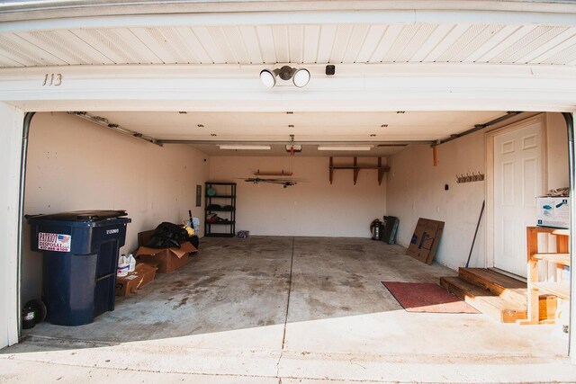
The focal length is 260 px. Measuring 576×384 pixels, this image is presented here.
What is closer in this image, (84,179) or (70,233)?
(70,233)

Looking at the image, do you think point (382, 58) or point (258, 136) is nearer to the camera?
point (382, 58)

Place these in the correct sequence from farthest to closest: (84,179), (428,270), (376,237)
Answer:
(376,237)
(428,270)
(84,179)

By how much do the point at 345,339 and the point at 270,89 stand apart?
2.41 metres

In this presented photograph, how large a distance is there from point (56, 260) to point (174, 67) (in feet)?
7.42

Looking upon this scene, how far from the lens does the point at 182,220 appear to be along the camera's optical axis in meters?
7.07

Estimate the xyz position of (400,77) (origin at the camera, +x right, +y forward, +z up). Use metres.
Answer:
(0.97, 2.21, 0.98)

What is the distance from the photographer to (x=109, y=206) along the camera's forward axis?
436 centimetres

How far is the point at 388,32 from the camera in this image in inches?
68.6

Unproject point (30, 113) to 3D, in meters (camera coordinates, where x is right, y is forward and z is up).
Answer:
(-2.46, 2.46, 0.75)

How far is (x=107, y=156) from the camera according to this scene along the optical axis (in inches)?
171

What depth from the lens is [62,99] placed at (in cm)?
231

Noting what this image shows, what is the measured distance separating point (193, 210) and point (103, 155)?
3849 millimetres

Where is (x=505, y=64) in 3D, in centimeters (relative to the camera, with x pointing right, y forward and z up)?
(179, 213, 105)

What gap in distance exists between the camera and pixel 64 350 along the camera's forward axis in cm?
223

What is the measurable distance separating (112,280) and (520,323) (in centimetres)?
450

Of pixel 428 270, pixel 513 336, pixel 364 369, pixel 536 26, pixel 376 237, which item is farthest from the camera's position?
pixel 376 237

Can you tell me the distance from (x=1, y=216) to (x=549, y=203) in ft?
16.7

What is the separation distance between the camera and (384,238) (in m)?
8.09

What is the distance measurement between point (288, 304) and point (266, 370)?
1.25 meters

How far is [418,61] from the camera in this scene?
213 centimetres

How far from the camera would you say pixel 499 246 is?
3.87m
